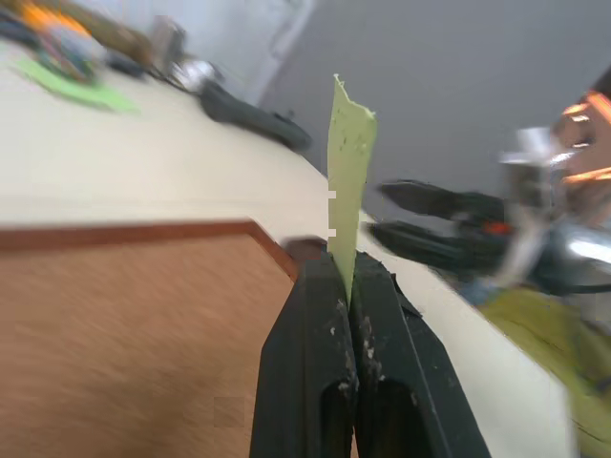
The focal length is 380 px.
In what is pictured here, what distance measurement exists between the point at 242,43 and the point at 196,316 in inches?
30.02

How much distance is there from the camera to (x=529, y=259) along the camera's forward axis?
0.256 metres

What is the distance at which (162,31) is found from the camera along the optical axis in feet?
1.849

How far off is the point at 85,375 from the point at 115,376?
0.037 ft

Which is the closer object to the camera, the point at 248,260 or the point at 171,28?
the point at 248,260

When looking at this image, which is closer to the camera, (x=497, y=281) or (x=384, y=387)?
(x=384, y=387)

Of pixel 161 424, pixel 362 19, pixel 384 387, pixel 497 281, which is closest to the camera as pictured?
pixel 384 387

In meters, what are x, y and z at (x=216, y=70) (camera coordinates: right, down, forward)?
(-0.158, -0.288, 0.665)

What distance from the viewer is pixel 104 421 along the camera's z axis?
138mm

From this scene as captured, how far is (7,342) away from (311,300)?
13.8 centimetres

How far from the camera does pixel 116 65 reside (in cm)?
50.8

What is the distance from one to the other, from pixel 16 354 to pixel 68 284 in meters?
0.043

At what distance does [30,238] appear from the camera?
0.602 ft

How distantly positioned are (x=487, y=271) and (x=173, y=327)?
0.697ft

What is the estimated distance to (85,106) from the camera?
1.209ft

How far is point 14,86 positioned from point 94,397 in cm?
31.3

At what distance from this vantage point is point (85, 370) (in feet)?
0.489

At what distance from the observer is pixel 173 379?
0.556 feet

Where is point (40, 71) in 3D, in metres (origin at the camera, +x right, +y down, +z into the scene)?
(-0.262, -0.159, 0.366)

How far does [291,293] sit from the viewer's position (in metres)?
0.076

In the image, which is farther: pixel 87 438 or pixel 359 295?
pixel 87 438

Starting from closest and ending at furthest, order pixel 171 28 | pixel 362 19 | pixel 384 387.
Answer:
pixel 384 387, pixel 171 28, pixel 362 19

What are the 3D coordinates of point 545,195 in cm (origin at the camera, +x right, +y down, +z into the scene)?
(15.5, -2.3, 23.8)
